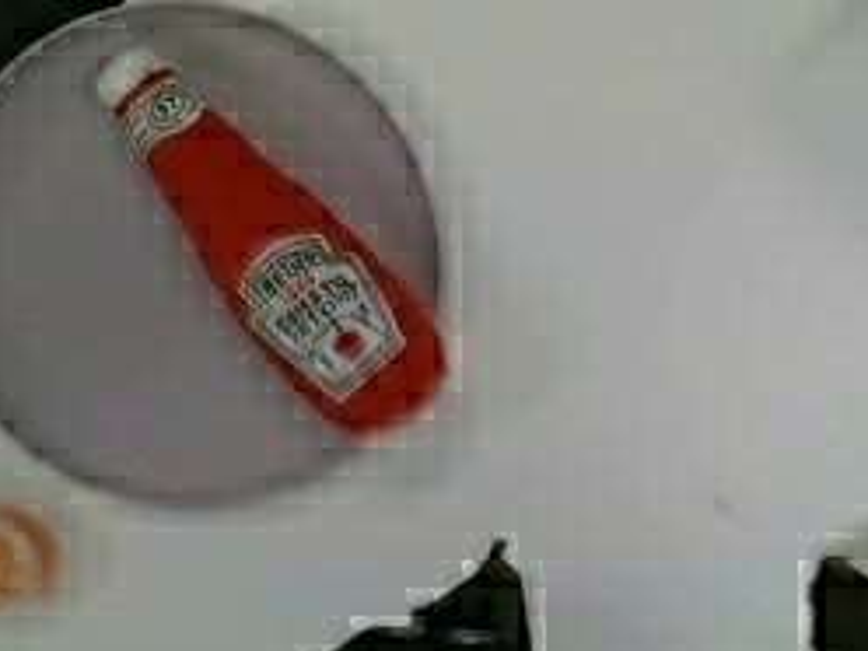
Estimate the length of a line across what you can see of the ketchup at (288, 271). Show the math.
True span ≈ 21.8 cm
Opposite edges: (103, 75), (417, 409)
Span in pixels = sqrt((417 - 103)^2 + (409 - 75)^2) = 458 px
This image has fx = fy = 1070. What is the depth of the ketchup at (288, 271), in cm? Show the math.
Depth = focal length * true span / span in pixels = 1070 * 21.8 / 458 = 50.9 cm
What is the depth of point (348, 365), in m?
0.489
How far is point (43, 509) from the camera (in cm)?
53.7
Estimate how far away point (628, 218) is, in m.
0.554
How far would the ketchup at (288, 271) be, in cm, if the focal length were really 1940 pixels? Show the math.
Depth = focal length * true span / span in pixels = 1940 * 21.8 / 458 = 92.3 cm
